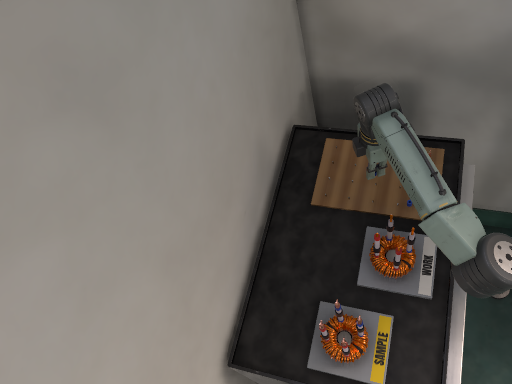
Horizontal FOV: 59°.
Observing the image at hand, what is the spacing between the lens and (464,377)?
1773 millimetres

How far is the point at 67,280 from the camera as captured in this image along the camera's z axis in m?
0.513

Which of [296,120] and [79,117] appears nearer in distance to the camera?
[79,117]

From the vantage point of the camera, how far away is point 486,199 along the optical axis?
186.0 cm

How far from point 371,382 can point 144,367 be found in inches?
19.73

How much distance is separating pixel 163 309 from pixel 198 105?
0.340 meters

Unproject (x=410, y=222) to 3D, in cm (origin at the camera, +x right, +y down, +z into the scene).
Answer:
(37.7, 7.5, 111.6)

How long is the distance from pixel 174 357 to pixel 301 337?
0.348 metres

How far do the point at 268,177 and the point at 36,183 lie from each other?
0.789 metres

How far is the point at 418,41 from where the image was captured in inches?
49.02

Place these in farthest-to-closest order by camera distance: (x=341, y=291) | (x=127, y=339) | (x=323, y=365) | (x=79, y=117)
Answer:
(x=341, y=291), (x=323, y=365), (x=127, y=339), (x=79, y=117)

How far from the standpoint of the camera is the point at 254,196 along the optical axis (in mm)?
1109

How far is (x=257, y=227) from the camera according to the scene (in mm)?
1165

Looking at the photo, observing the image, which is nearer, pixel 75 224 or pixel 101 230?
pixel 75 224

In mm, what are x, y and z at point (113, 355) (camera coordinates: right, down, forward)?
(-193, 222, 619)

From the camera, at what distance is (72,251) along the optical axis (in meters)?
0.514

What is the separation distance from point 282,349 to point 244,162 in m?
0.433

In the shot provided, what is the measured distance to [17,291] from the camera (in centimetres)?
44.6

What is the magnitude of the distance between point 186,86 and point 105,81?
20.0 centimetres

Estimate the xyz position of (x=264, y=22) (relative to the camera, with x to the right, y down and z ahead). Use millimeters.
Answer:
(19, -377, 1017)

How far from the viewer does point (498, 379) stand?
174.5 cm

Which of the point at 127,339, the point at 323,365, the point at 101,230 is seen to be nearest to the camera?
the point at 101,230

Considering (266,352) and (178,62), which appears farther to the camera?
(266,352)
